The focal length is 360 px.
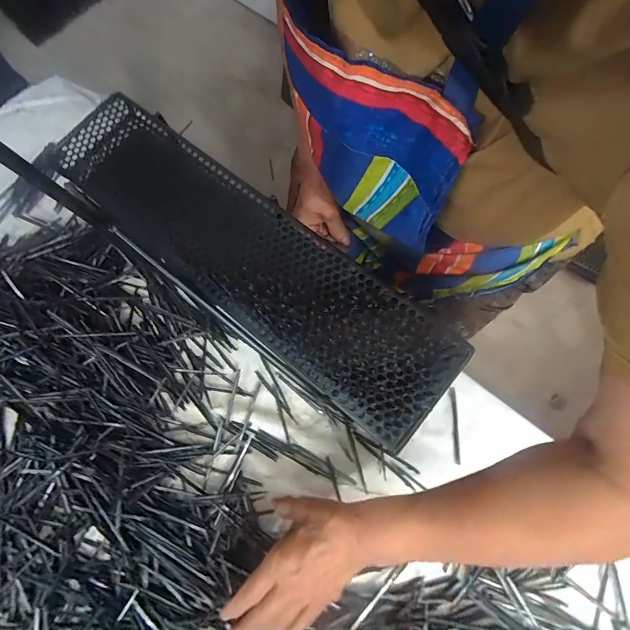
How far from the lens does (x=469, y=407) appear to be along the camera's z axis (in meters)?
0.451

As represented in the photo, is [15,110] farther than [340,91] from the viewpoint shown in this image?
Yes

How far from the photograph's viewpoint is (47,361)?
0.449 m

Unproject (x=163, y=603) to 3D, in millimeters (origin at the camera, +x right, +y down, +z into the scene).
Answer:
(-169, 321, 396)

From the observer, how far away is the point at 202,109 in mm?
1291

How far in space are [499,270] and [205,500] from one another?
443 millimetres

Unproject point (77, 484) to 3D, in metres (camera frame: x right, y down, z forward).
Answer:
(-0.280, 0.200, 0.420)

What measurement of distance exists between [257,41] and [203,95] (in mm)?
326

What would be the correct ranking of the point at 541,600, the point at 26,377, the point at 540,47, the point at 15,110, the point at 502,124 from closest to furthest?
the point at 540,47, the point at 502,124, the point at 541,600, the point at 26,377, the point at 15,110

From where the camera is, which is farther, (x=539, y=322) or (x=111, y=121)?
(x=539, y=322)

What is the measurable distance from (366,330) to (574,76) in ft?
0.901

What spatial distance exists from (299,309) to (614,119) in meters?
0.302

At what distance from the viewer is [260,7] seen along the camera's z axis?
1401 millimetres

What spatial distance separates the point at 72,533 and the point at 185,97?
1.355m

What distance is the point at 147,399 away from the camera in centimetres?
46.0

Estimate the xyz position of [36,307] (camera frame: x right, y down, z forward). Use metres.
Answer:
(-0.358, -0.009, 0.458)

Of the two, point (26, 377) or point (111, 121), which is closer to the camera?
point (26, 377)

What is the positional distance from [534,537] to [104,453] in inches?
17.73

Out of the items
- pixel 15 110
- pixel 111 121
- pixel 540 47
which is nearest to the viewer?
pixel 540 47

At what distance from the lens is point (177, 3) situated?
4.413ft

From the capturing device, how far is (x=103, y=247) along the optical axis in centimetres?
50.4

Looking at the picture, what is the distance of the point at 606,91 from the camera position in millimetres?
156

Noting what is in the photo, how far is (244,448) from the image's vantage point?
0.447 m
